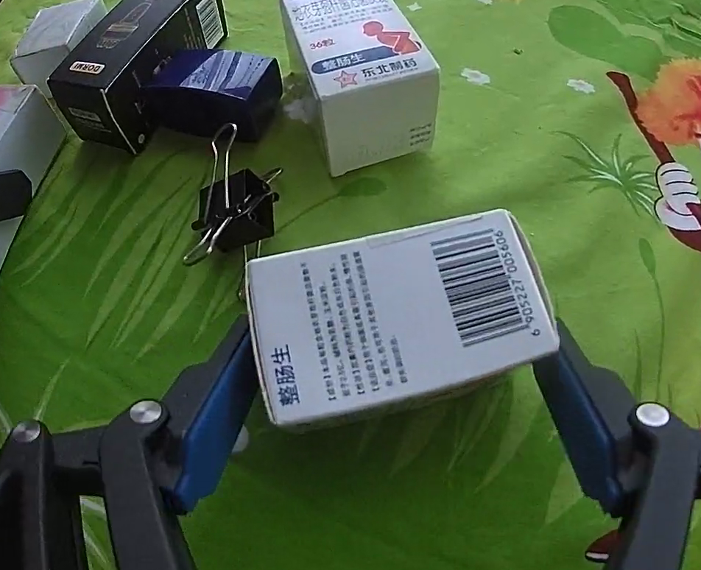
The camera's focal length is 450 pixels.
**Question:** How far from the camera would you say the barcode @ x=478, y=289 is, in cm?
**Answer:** Depth: 10.1 centimetres.

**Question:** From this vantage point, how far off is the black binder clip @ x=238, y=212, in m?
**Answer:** The black binder clip @ x=238, y=212 sits about 0.133 metres away.

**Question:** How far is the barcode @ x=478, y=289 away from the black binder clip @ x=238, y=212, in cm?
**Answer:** roughly 7.4 centimetres

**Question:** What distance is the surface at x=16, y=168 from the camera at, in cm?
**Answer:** I'd say 14.6 centimetres.

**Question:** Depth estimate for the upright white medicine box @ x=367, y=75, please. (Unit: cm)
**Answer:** About 12.5 centimetres from the camera.

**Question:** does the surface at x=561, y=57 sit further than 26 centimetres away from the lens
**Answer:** Nope.

